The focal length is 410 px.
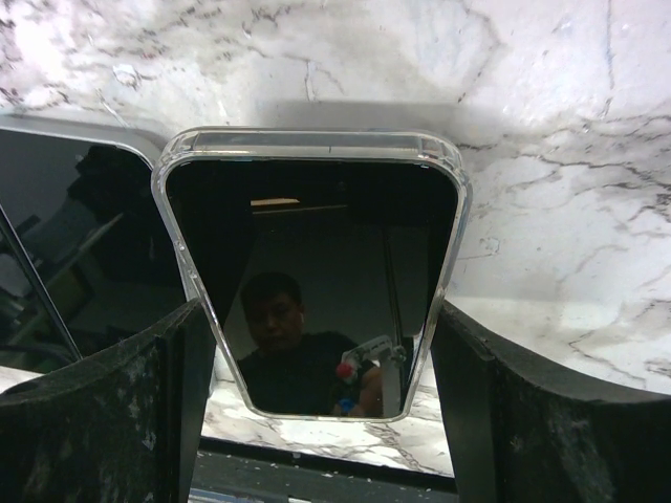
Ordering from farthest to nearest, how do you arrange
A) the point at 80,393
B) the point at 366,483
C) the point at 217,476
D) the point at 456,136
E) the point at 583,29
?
the point at 217,476
the point at 366,483
the point at 456,136
the point at 583,29
the point at 80,393

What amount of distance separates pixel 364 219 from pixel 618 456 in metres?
0.069

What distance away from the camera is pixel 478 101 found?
11.5 centimetres

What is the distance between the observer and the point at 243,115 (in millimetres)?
129

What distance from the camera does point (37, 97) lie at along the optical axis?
0.447ft

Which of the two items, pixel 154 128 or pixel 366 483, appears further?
pixel 366 483

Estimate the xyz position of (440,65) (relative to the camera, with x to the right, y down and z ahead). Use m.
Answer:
(0.028, -0.051, 0.111)

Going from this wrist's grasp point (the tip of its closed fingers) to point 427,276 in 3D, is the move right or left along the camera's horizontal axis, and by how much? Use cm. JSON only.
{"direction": "right", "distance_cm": 3.1}

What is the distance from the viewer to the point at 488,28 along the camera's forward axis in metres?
0.104

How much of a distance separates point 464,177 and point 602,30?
0.053 m

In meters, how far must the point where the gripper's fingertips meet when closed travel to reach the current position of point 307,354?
0.018

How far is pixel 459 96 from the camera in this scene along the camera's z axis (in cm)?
11.5

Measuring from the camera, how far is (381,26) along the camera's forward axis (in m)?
0.108

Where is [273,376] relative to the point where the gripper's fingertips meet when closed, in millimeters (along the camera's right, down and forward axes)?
(-20, 29, 14)

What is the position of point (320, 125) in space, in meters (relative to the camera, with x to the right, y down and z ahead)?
(-0.006, -0.040, 0.126)

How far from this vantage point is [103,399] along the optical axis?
74 mm

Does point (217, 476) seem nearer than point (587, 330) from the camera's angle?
No

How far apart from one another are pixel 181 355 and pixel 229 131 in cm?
5.9

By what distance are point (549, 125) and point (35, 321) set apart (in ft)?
0.776

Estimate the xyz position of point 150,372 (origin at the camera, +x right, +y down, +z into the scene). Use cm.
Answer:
(-4.2, 2.6, 9.2)

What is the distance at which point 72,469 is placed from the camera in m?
0.066

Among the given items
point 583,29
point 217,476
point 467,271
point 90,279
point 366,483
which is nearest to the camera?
point 583,29

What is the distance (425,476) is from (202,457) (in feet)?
0.488

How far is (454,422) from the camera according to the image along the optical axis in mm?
113

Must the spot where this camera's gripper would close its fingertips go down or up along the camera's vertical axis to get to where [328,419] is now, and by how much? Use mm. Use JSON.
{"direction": "down", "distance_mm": 58}

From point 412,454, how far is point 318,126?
0.191 metres

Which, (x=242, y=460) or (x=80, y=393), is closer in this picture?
(x=80, y=393)
